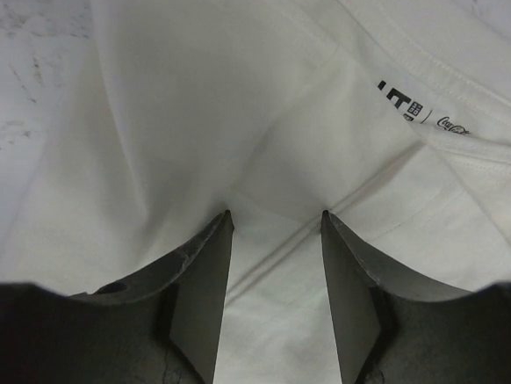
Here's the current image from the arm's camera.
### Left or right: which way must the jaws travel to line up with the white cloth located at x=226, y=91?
left

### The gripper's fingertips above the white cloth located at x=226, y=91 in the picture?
no

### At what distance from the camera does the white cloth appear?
~13.5 cm

